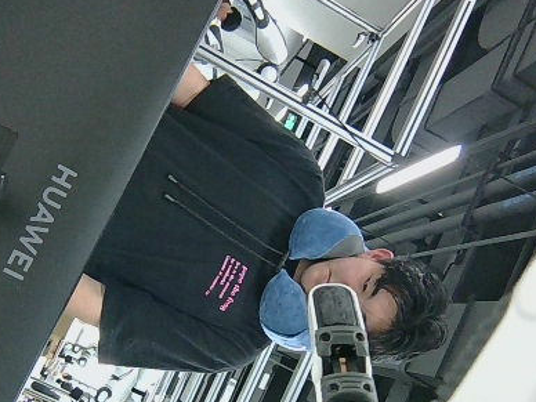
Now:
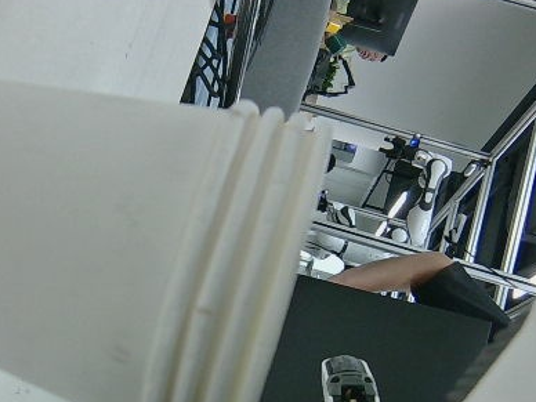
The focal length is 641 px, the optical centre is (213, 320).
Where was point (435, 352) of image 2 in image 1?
[152, 11]
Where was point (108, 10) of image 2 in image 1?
out of view
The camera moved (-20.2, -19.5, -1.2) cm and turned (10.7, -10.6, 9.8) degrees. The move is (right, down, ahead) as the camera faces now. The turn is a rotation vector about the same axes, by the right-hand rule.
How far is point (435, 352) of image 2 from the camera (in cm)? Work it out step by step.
Same point in image 1: (152, 11)
Lens distortion: small
Without the rotation = (152, 11) rotated by (-10.7, 10.6, -9.8) degrees = (233, 153)
Disparity in x = 233 - 435 = -202 px
Pixels from centre = 233 - 213 = 20 px
Depth = (focal length · move right - pixels from centre · move ahead) / disparity = (641 · (-20.2) - 20 · (-1.2)) / (-202) = (-12948.2 - (-24)) / (-202) = -12924.2 / (-202) = 64.0 cm
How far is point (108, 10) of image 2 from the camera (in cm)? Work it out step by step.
Same point in image 1: out of view, so can't triangulate
Estimated depth ≈ 32.2 cm
